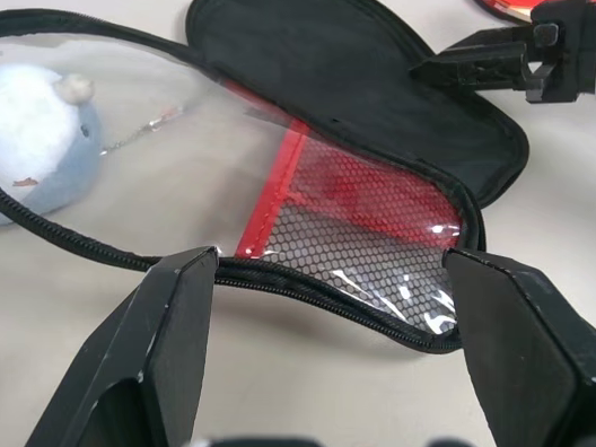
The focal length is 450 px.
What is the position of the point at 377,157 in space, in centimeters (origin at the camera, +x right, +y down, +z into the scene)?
(4.3, -3.6, 24.4)

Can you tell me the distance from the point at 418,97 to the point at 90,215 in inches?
8.67

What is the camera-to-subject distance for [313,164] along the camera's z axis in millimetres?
226

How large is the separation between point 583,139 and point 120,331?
0.341 metres

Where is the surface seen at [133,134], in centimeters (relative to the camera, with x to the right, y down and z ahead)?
(-9.3, -5.0, 25.1)

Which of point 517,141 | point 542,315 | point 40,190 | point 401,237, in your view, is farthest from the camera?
point 517,141

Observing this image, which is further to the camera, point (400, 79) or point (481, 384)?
point (400, 79)

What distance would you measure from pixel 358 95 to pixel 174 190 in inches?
5.49

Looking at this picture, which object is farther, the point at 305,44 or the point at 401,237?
the point at 305,44

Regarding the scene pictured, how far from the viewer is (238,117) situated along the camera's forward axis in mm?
271

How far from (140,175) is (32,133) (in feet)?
0.229

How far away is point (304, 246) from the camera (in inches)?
7.65

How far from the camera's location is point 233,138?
26.1 cm

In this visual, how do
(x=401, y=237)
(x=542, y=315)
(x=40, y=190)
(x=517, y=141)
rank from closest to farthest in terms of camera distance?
(x=542, y=315)
(x=40, y=190)
(x=401, y=237)
(x=517, y=141)

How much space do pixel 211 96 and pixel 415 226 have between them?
14.8 cm

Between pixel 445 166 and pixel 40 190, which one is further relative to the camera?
pixel 445 166

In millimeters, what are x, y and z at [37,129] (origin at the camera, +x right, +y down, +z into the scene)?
(-102, -37, 172)

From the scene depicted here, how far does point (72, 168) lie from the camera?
0.188 m

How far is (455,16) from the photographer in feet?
1.298

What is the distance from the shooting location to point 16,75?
18.7cm

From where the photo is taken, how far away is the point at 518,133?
0.945ft

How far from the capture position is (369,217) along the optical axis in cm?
21.9

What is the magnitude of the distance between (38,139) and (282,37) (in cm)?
20.7
